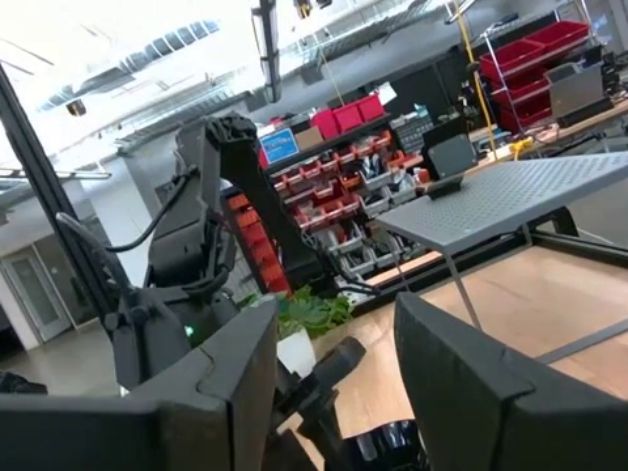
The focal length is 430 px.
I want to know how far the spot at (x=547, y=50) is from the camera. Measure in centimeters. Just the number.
379.3
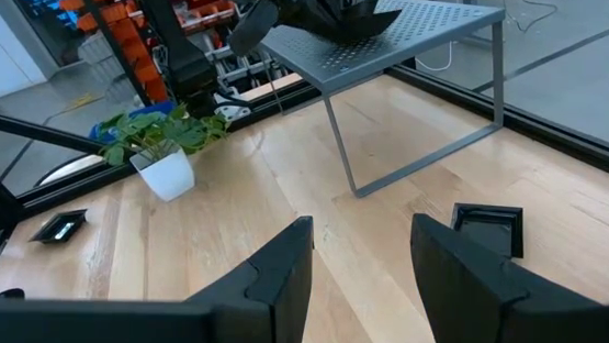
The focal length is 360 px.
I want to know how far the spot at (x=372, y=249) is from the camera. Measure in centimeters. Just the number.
36.3
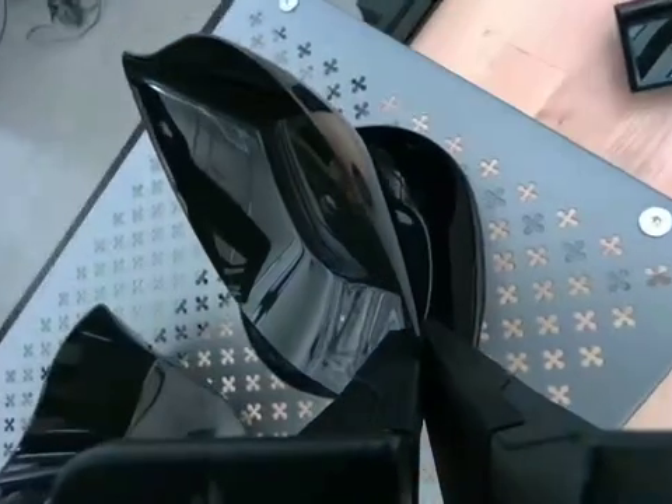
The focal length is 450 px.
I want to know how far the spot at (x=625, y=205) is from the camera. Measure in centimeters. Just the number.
14.0
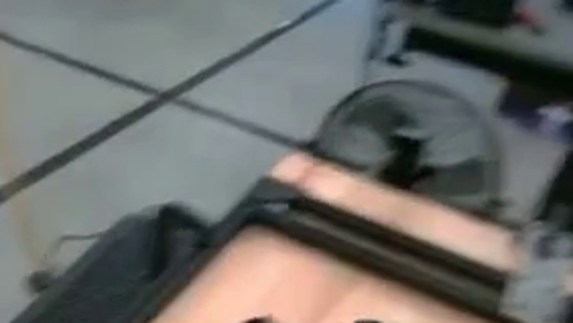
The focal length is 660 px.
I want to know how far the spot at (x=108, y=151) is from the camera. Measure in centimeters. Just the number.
241.1
